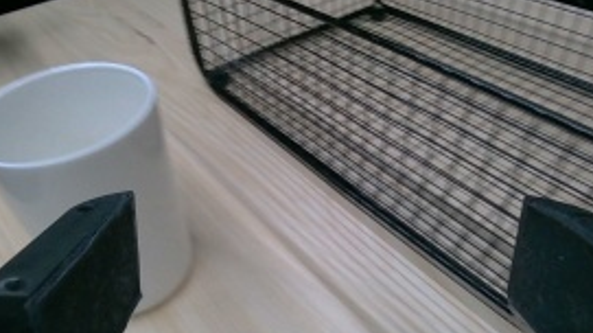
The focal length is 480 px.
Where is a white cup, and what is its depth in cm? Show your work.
Position in the image: (60, 134)
Edge pixels: (27, 76), (184, 276)
Apparent size = √((184 − 27)² + (276 − 76)²) = 254 px
Actual size ≈ 11.6 cm
Distance from the camera = focal length × actual size / apparent size = 480 × 11.6 / 254 = 21.9 cm
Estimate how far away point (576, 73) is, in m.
0.363
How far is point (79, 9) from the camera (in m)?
0.538
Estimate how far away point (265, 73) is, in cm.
39.2
